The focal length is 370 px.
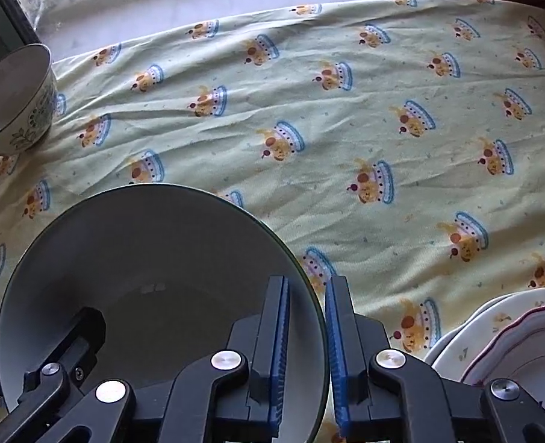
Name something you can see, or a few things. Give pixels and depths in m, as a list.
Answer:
- yellow-green printed cloth (428,155): 0.280 m

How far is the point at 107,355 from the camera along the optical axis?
0.523 ft

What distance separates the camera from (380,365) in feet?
0.258

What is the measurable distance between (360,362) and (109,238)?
0.402ft

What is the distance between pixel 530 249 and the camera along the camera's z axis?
23.8cm

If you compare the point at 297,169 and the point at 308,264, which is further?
the point at 297,169

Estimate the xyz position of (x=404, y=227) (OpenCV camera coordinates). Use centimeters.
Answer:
(9.6, 0.5, 25.8)

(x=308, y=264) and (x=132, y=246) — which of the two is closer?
(x=132, y=246)

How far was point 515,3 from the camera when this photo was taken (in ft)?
1.126

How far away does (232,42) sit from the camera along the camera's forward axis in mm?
346

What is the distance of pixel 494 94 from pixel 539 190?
110mm

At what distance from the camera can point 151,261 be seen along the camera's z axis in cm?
16.4

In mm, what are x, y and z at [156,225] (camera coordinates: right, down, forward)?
(-51, 2, 158)

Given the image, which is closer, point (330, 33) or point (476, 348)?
point (476, 348)

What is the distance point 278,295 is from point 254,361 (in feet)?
0.100

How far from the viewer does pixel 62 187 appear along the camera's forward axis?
300mm

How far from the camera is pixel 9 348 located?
0.119m

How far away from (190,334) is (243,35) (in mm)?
306
